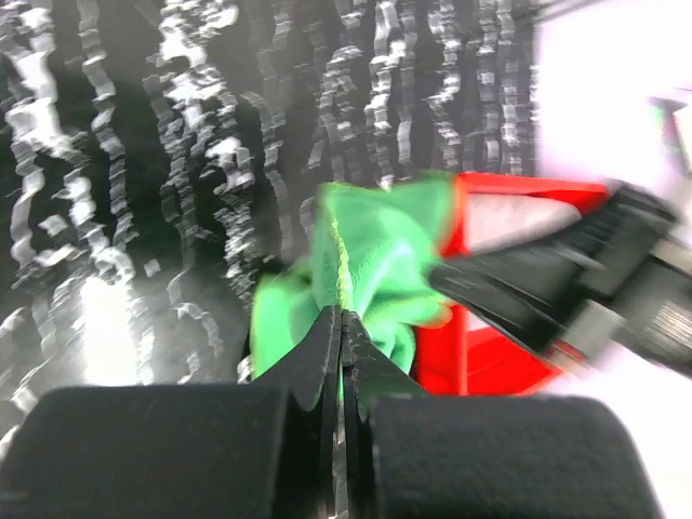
Relative to the camera, is the surface at (288,215) nearer than the surface at (609,205)?
no
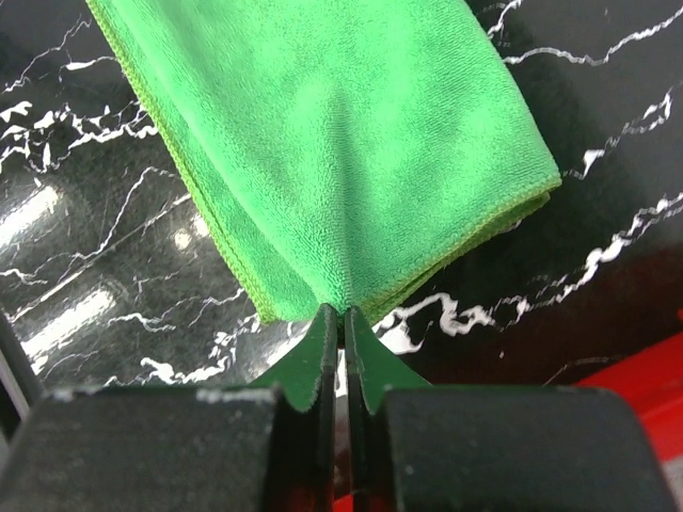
Relative to the camera, is the surface at (662,217) nearer than the surface at (34,272)?
yes
